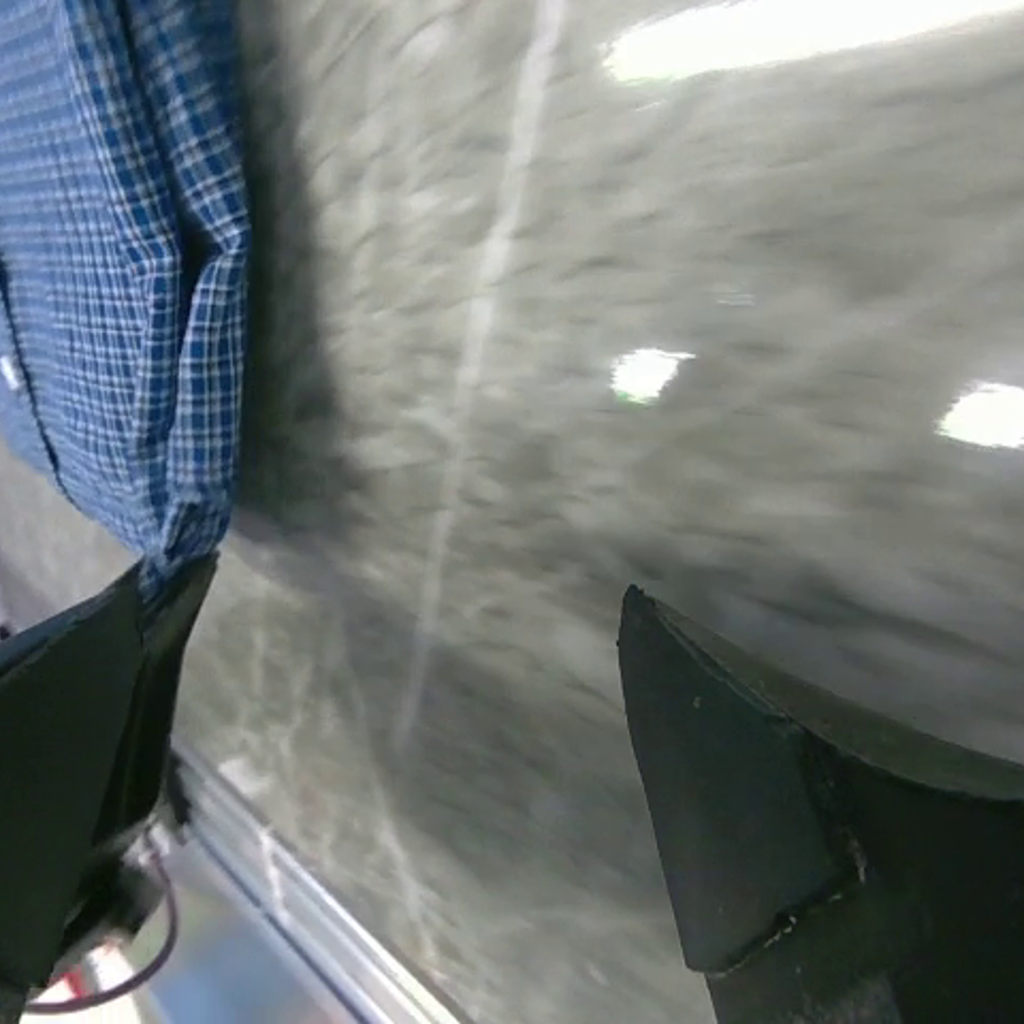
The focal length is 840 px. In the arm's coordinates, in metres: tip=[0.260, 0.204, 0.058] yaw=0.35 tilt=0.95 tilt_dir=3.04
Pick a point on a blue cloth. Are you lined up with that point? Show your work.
Blue cloth: at (62, 139)
Going straight down, the gripper lands at: (557, 528)
Gap right in the picture ≈ -0.133 m
Gap up in the picture ≈ 0.068 m
Picture right, in the arm's axes = (cos(yaw), sin(yaw)) = (cos(0.35), sin(0.35)) = (0.939, 0.343)
Picture up, in the arm's axes = (-sin(yaw), cos(yaw)) = (-0.343, 0.939)
Move = gap right · picture right + gap up · picture up = -0.133 · (0.939, 0.343) + 0.068 · (-0.343, 0.939) = (-0.148, 0.018) m
New position = tip + move = (0.260, 0.204) + (-0.148, 0.018) = (0.112, 0.222) m
Distance to move = √((-0.148)² + 0.018²) = 0.149 m
Lined up (within 0.02 m)? 0.149 ≥ 0.02, so no
